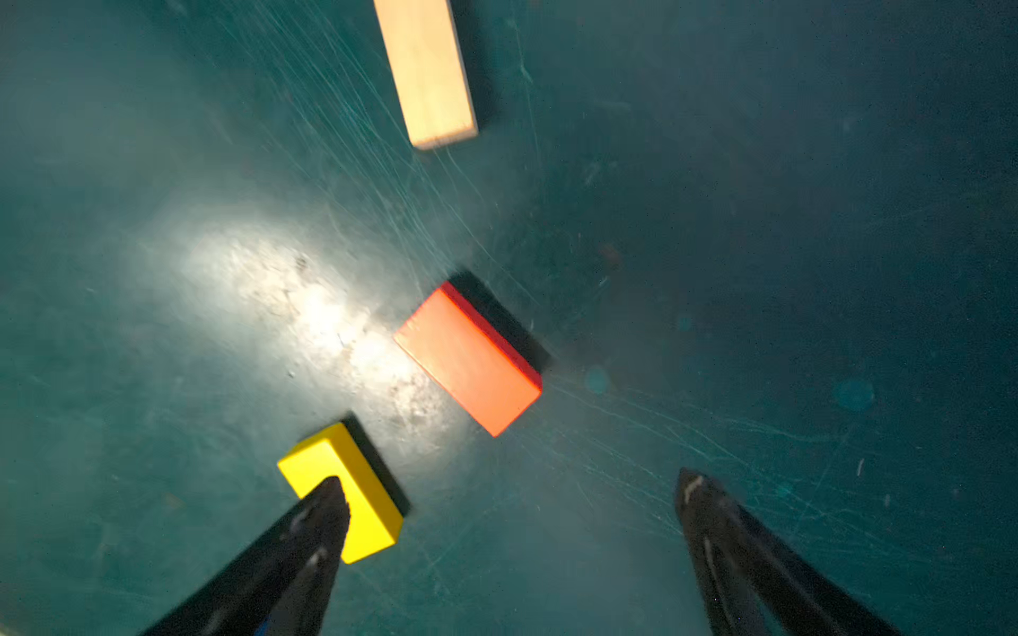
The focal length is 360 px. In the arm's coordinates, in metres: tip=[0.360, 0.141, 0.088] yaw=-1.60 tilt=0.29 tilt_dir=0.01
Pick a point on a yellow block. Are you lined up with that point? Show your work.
Yellow block: at (419, 29)
Going straight down, the gripper lands at: (519, 410)
Gap right in the image ≈ -0.037 m
Gap up in the image ≈ 0.136 m
Image right, in the arm's axes = (cos(yaw), sin(yaw)) = (cos(-1.60), sin(-1.60)) = (-0.029, -1.000)
Image up, in the arm's axes = (-sin(yaw), cos(yaw)) = (1.000, -0.029)
Move = gap right × image right + gap up × image up = -0.037 × (-0.029, -1.000) + 0.136 × (1.000, -0.029) = (0.137, 0.033) m
Goal = tip + move = (0.360, 0.141) + (0.137, 0.033) = (0.497, 0.174) m
Length of the move = √(0.137² + 0.033²) = 0.141 m
Lined up (within 0.02 m)? 0.141 ≥ 0.02, so no
